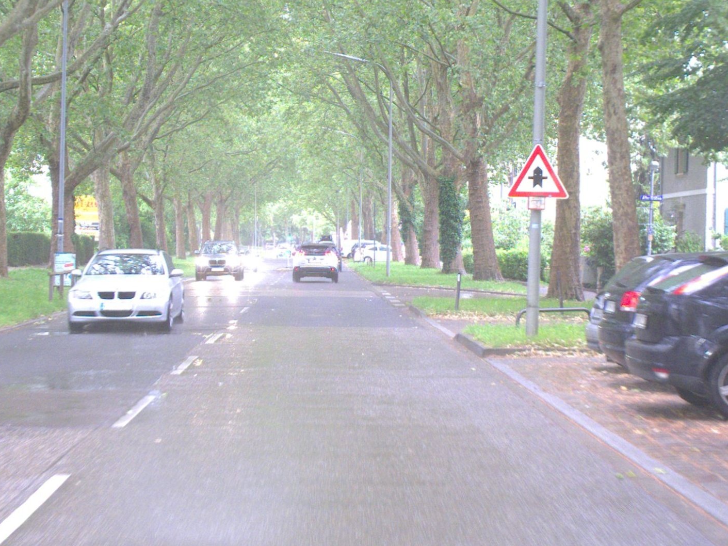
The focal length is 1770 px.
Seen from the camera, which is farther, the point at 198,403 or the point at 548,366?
the point at 548,366

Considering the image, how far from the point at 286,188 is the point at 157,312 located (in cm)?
701

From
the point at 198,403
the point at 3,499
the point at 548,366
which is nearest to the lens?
the point at 3,499

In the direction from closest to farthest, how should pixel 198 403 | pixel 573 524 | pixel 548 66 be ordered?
pixel 573 524
pixel 198 403
pixel 548 66

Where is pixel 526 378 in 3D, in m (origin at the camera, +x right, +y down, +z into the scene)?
(1.81, 1.17, 19.80)

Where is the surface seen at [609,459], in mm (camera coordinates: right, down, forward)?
(1755, 1321, 12656)

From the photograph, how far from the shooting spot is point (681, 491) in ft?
36.0

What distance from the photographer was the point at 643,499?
10.5 metres

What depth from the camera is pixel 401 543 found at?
353 inches

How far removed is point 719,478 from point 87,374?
32.7 feet

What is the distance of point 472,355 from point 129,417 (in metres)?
9.94

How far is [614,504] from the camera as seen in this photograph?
10.5 meters

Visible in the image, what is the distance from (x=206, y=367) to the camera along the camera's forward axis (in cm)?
2069

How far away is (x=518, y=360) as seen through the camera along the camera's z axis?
22.3 meters

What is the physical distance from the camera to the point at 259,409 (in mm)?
15810

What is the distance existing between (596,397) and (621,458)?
172 inches

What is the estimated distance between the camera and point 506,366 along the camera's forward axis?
2155 centimetres

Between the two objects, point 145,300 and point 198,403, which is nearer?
point 198,403

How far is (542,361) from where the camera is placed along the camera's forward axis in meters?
22.3

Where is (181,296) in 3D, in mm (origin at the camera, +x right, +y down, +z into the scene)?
(-3172, 409, 30793)

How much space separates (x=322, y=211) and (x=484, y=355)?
296 centimetres

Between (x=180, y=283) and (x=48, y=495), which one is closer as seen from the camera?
(x=48, y=495)

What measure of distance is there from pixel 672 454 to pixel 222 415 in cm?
423
